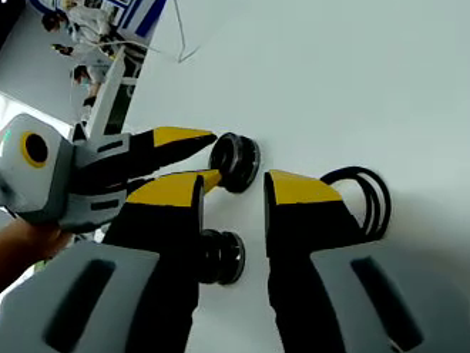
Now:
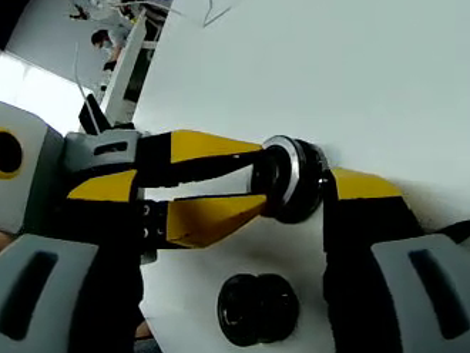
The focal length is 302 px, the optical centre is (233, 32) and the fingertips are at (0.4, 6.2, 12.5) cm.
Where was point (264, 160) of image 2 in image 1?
[219, 146]
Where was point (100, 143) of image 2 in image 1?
[101, 144]
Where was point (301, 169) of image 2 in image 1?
[239, 154]
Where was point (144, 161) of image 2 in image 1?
[136, 149]
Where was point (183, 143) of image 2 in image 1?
[162, 134]
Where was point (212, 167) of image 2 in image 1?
[182, 148]
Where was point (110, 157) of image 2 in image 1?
[110, 151]
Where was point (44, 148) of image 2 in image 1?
[61, 149]
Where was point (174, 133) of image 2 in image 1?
[156, 129]
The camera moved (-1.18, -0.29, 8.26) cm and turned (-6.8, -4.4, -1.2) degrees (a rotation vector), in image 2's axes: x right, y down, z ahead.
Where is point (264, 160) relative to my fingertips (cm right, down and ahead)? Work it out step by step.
Match in image 1: (219, 146)
Lens distortion: small
Without the rotation = (219, 146) rotated by (6.8, 4.4, 1.2) degrees = (240, 106)
Shift in y = 106 - 160 = -54 px
Pixels from centre = 106 - 32 = 74 px
Depth = (focal length * move down - pixels from centre * move ahead) / shift = (302 * (-0.29) - 74 * 8.26) / (-54) = (-87.58 - 611.24) / (-54) = -698.82 / (-54) = 12.9 cm
Right of the camera ~ 1.4 cm
Down from the camera ~ 5.9 cm
From the fingertips = (right, down, depth) - fingertips = (1.4, 5.9, 12.9) - (0.4, 6.2, 12.5) = (1.0, -0.3, 0.4) cm
Is that point where the fingertips would close? yes
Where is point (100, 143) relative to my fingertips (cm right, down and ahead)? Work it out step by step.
Match in image 1: (101, 144)
Lens distortion: too large to triangulate
Depth ~ 16.2 cm
Right of the camera ~ -8.1 cm
Down from the camera ~ 6.7 cm
From the fingertips = (right, down, depth) - fingertips = (-8.1, 6.7, 16.2) - (0.4, 6.2, 12.5) = (-8.5, 0.5, 3.7) cm
Is that point where the fingertips would close? no
